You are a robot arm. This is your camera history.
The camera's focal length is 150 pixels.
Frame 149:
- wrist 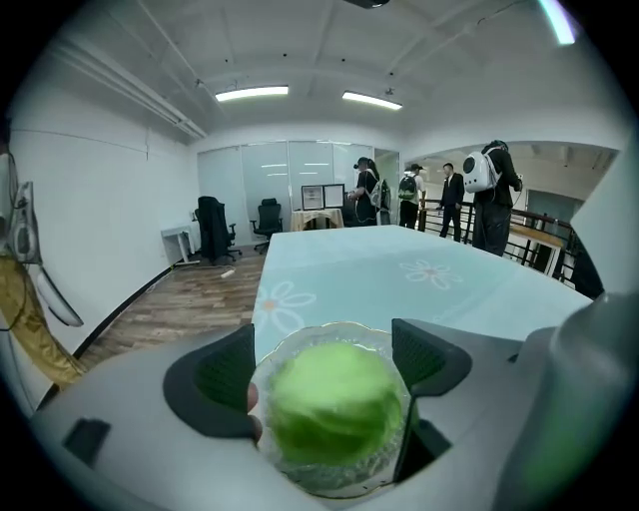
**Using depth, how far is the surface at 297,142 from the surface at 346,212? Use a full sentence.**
The surface at 297,142 and the surface at 346,212 are 2.0 metres apart.

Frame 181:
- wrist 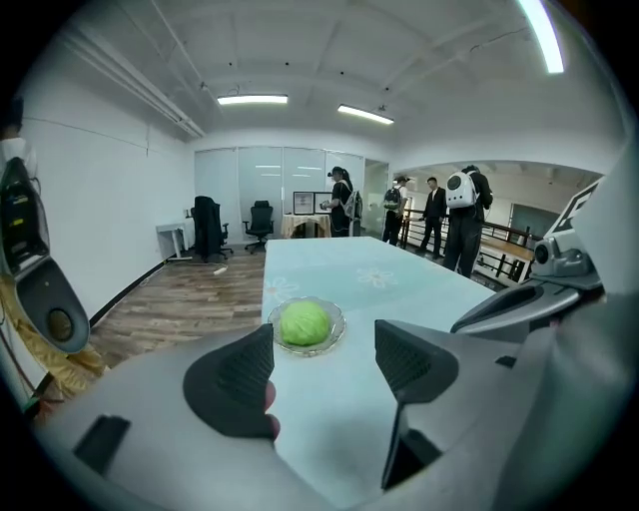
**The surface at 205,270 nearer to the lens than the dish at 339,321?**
no

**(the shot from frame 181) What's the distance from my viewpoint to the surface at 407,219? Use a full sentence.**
Along the camera's viewing axis, the surface at 407,219 is 3.6 metres out.

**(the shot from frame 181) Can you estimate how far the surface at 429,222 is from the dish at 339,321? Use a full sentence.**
The vector from the dish at 339,321 to the surface at 429,222 has a length of 3.7 metres.

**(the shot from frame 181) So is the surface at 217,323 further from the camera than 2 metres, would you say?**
no

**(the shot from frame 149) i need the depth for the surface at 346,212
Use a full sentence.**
By my estimate, the surface at 346,212 is 3.3 metres from the camera.

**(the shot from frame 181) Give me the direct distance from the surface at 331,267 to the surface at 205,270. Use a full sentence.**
The surface at 331,267 and the surface at 205,270 are 2.4 metres apart.

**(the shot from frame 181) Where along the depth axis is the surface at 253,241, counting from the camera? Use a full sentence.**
The surface at 253,241 sits 3.6 metres from the camera.

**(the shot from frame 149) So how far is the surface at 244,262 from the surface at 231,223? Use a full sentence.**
From the surface at 244,262 to the surface at 231,223 it is 1.5 metres.

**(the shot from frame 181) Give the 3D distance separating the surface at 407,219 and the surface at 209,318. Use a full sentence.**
Measured point to point, the surface at 407,219 and the surface at 209,318 are 4.5 metres apart.

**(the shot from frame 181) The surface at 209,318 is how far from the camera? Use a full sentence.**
The surface at 209,318 sits 1.2 metres from the camera.

